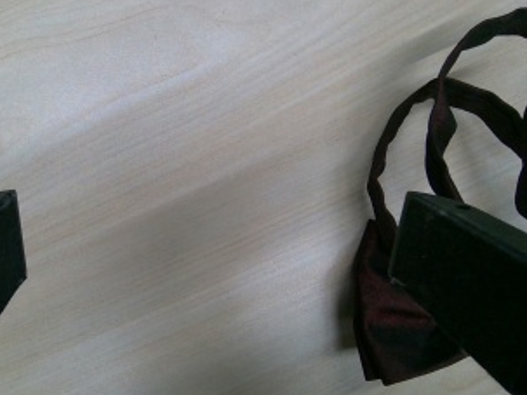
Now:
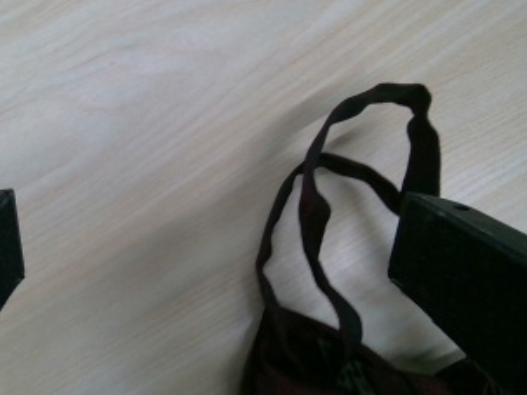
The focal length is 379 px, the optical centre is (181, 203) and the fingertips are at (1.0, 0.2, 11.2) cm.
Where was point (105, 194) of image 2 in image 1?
[225, 102]
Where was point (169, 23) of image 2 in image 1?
out of view
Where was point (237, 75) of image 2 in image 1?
[360, 4]
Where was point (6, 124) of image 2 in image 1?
[136, 26]
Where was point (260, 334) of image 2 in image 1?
[363, 244]
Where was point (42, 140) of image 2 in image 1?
[170, 45]
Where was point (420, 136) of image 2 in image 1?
out of view
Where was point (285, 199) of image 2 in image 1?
[399, 123]
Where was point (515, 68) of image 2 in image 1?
out of view
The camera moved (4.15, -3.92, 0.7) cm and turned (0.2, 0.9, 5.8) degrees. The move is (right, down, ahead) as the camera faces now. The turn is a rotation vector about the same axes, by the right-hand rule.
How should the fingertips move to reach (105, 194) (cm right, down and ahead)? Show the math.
In image 1: (225, 102)
Lens distortion: small
Corrected for the turn = (225, 102) rotated by (-0.2, -0.9, -5.8) degrees = (209, 100)
Parallax in x = 209 - 105 = 104 px
Pixels from centre = 209 - 181 = 28 px
Depth = (focal length * move right - pixels from centre * move ahead) / parallax = (379 * 4.15 - 28 * 0.7) / 104 = (1572.85 - 19.6) / 104 = 1553.25 / 104 = 14.9 cm
Right of the camera = (x - centre x) * depth / focal length = (105 - 181) * 14.9 / 379 = -3.0 cm
Down from the camera = (y - centre y) * depth / focal length = (194 - 203) * 14.9 / 379 = -0.4 cm
Offset = (right, down, depth) - fingertips = (-3.0, -0.4, 14.9) - (1.0, 0.2, 11.2) = (-4.0, -0.6, 3.7) cm
Would closing now pinch that exact spot? no
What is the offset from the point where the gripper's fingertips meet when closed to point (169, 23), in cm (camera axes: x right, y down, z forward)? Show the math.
In image 1: out of view, so can't triangulate
Estimated depth ~ 15.2 cm
Right of the camera = (x - centre x) * depth / focal length = (169 - 181) * 15.2 / 379 = -0.5 cm
Down from the camera = (y - centre y) * depth / focal length = (23 - 203) * 15.2 / 379 = -7.2 cm
Offset = (right, down, depth) - fingertips = (-0.5, -7.2, 15.2) - (1.0, 0.2, 11.2) = (-1.5, -7.4, 4.0) cm
Would closing now pinch that exact spot? no
